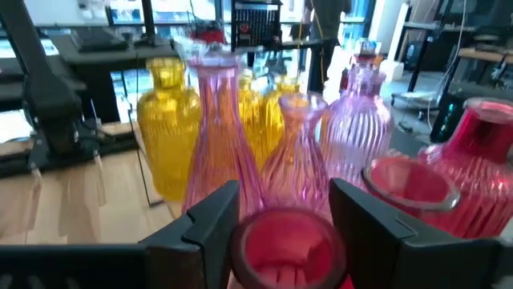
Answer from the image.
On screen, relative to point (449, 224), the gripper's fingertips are higher.
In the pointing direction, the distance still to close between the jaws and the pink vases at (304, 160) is 9 centimeters.
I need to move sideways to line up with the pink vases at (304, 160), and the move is 2 centimeters to the right.
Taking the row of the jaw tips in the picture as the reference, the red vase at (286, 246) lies below it.
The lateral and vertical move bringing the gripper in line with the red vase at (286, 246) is 0 centimeters to the left and 1 centimeter down.
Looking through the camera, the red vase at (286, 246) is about 9 centimeters away.
